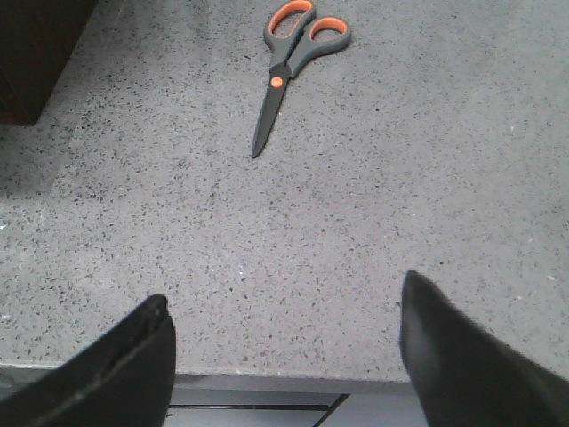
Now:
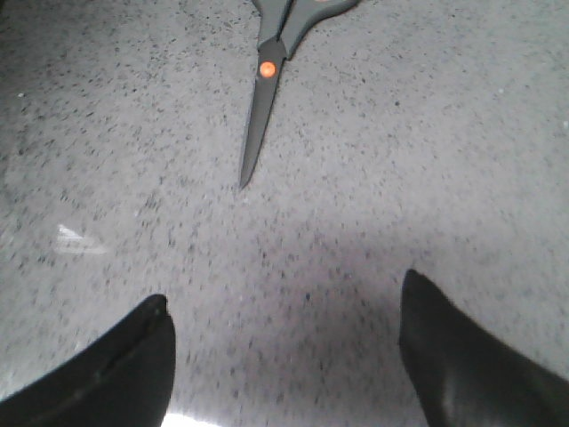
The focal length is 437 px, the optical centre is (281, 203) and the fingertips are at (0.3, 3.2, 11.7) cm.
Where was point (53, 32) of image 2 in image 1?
[115, 55]
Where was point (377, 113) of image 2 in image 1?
[361, 115]
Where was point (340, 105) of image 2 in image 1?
[332, 109]
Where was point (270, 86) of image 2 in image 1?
[278, 93]
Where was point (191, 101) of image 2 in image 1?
[217, 101]
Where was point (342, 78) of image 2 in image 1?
[334, 92]
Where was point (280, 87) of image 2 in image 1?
[286, 96]
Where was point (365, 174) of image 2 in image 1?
[353, 153]
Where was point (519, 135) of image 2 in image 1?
[475, 134]
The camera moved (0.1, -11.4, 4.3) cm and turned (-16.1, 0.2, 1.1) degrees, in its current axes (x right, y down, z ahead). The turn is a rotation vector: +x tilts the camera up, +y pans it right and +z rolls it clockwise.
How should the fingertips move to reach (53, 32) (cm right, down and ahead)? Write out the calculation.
Same point in image 1: (115, 55)
Lens distortion: small
With the camera's turn undone = (115, 55) rotated by (16.1, -0.2, -1.1) degrees = (83, -97)
Disparity in y = -97 - 32 = -129 px
Pixels from centre = -97 - 203 = -300 px
Depth = (focal length * move down - pixels from centre * move ahead) / disparity = (437 * (-11.4) - (-300) * 4.3) / (-129) = (-4981.8 - (-1290)) / (-129) = -3691.8 / (-129) = 28.6 cm
Right of the camera ~ -14.8 cm
Down from the camera ~ -11.0 cm
Offset = (right, down, depth) - fingertips = (-14.8, -11.0, 28.6) - (0.3, 3.2, 11.7) = (-15.1, -14.2, 16.9) cm
Between the fingers? no
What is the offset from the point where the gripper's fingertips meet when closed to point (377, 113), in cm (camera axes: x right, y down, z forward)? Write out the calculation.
Same point in image 1: (361, 115)
Lens distortion: small
With the camera's turn undone = (361, 115) rotated by (16.1, -0.2, -1.1) degrees = (365, -26)
Disparity in y = -26 - 113 = -139 px
Pixels from centre = -26 - 203 = -229 px
Depth = (focal length * move down - pixels from centre * move ahead) / disparity = (437 * (-11.4) - (-229) * 4.3) / (-139) = (-4981.8 - (-984.7)) / (-139) = -3997.1 / (-139) = 28.8 cm
Right of the camera = (x - centre x) * depth / focal length = (377 - 281) * 28.8 / 437 = 6.3 cm
Down from the camera = (y - centre y) * depth / focal length = (113 - 203) * 28.8 / 437 = -5.9 cm
Offset = (right, down, depth) - fingertips = (6.3, -5.9, 28.8) - (0.3, 3.2, 11.7) = (6.0, -9.1, 17.1) cm
Between the fingers? no
